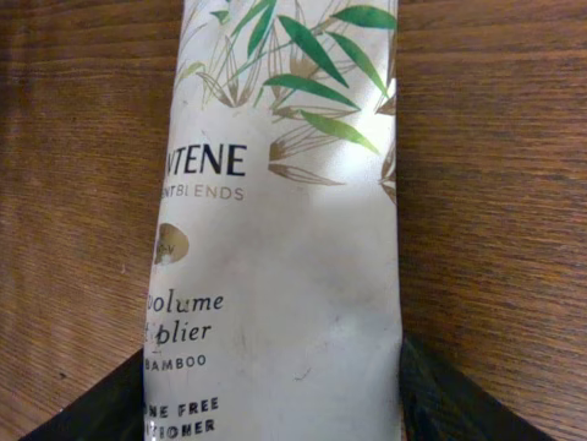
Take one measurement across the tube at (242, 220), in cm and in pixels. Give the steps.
Real size ≈ 5.0 cm
Edge pixels: (158, 220), (396, 220)
Size in pixels = 396 - 158 = 238 px
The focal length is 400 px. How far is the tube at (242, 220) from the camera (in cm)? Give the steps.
Depth = focal length · real size / size in pixels = 400 · 5.0 / 238 = 8.4 cm
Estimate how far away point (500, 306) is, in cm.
8.9
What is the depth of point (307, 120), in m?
0.08
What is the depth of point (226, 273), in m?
0.08
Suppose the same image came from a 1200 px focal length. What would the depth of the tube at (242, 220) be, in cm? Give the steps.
Depth = focal length · real size / size in pixels = 1200 · 5.0 / 238 = 25.2 cm
